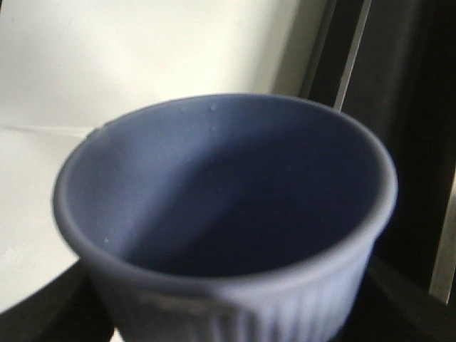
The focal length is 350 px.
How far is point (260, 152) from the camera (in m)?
0.126
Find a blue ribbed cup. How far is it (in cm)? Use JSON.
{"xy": [222, 217], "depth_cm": 14.2}
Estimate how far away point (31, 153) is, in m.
0.316
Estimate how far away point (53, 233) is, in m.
0.312
